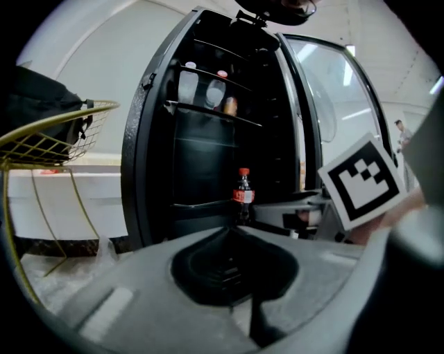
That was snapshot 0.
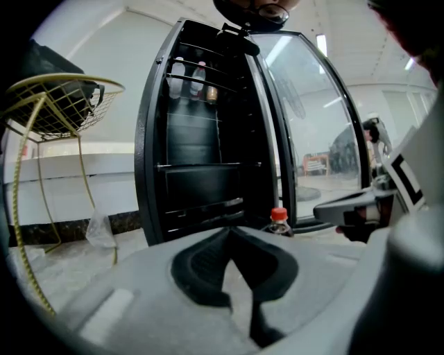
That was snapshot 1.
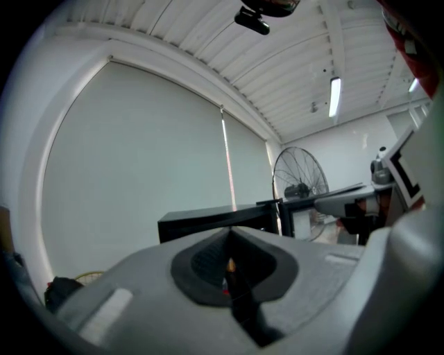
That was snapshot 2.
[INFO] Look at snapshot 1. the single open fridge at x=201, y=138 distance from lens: 20.6 in
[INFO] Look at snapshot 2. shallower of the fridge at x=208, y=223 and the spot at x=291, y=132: the fridge at x=208, y=223
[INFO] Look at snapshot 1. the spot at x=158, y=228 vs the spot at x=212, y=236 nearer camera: the spot at x=212, y=236
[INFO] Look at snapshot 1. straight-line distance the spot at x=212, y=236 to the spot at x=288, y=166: 10.8 in
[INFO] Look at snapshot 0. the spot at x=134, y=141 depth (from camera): 3.9 in
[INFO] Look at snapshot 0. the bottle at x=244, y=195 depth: 10.2 in
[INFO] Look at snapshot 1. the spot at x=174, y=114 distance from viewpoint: 17.9 in
